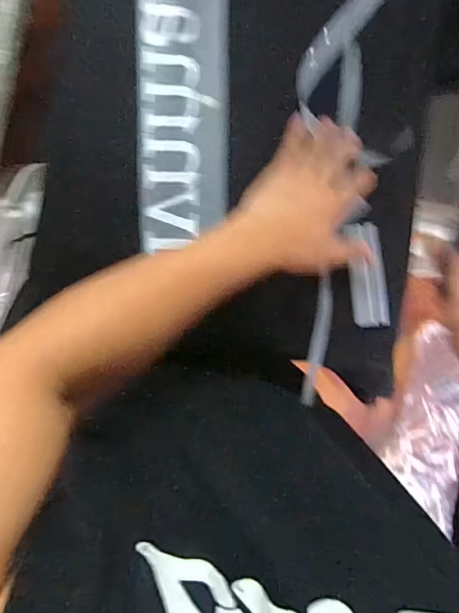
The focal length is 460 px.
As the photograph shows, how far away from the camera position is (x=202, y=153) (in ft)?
1.528

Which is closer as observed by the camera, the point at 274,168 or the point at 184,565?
the point at 184,565

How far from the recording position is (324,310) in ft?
1.549

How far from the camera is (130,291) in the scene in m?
0.332

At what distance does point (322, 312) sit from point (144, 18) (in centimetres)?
35.6

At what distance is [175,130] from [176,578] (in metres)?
0.395

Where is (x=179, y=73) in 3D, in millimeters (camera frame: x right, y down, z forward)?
(-52, -246, 458)

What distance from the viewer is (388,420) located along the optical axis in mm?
1490

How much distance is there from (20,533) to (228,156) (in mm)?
372

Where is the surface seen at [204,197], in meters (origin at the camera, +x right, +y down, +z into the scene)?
(-0.025, -0.116, 0.469)

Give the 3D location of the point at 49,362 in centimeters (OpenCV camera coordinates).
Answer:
(-10.5, 3.1, 27.6)

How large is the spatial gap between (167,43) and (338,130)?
20.3 centimetres

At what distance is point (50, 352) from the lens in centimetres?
27.8

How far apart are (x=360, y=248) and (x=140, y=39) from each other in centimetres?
31.9

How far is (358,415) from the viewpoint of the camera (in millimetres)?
1415

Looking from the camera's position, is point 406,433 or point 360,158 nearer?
point 360,158

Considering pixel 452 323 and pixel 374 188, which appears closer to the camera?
pixel 452 323

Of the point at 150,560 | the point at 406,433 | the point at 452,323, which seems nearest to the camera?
the point at 150,560

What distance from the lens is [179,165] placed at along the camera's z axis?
1.524ft

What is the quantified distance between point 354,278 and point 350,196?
0.291ft

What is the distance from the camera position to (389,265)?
0.494 m

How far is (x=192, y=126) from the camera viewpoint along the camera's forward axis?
463 mm

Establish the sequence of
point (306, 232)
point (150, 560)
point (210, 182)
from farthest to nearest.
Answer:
point (210, 182), point (306, 232), point (150, 560)
